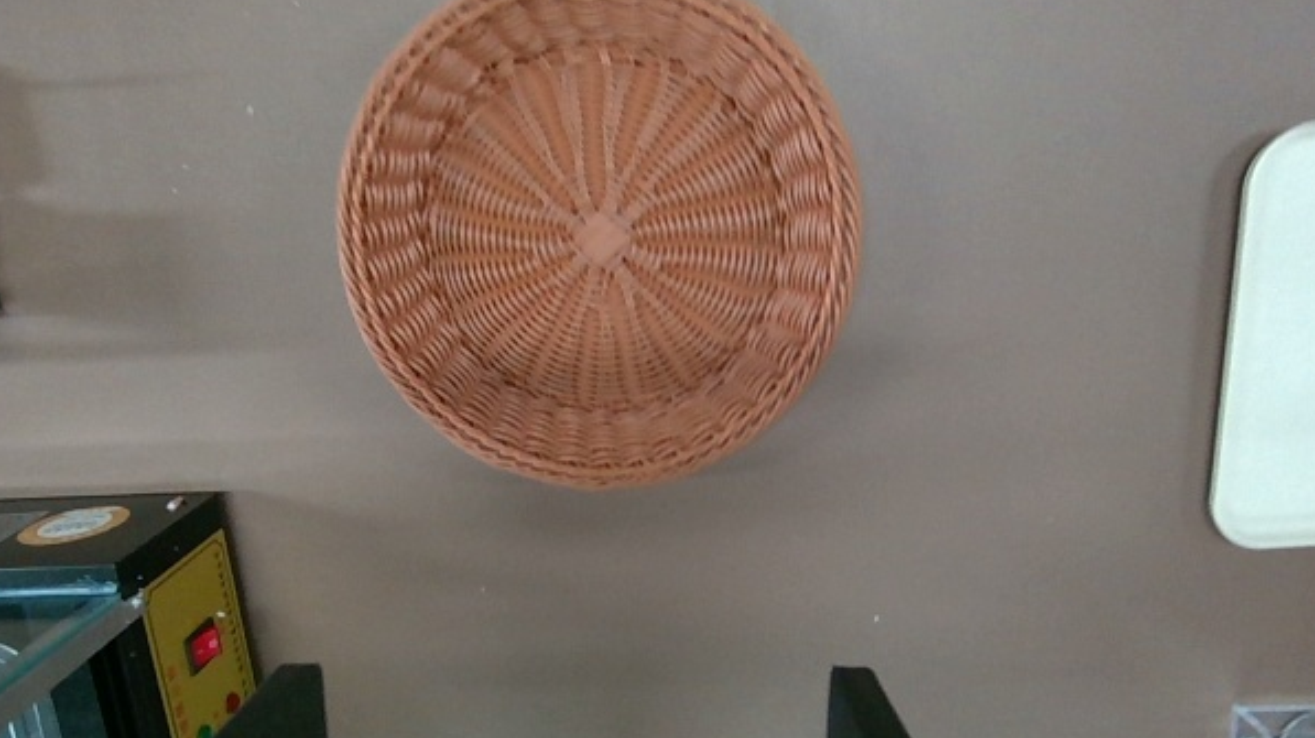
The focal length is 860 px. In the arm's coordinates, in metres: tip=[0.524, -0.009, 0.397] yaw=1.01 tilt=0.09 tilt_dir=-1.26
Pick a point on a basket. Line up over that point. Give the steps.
Basket: at (600, 208)
Spot straight below the gripper: (658, 347)
Gap right in the image ≈ -0.034 m
Gap up in the image ≈ 0.085 m
Image right, in the arm's axes = (cos(yaw), sin(yaw)) = (cos(1.01), sin(1.01)) = (0.532, 0.847)
Image up, in the arm's axes = (-sin(yaw), cos(yaw)) = (-0.847, 0.532)
Move = gap right × image right + gap up × image up = -0.034 × (0.532, 0.847) + 0.085 × (-0.847, 0.532) = (-0.090, 0.016) m
New position = tip + move = (0.524, -0.009) + (-0.090, 0.016) = (0.434, 0.007) m
Length of the move = √((-0.090)² + 0.016²) = 0.091 m
Lined up already (within 0.02 m)? 0.091 ≥ 0.02, so no
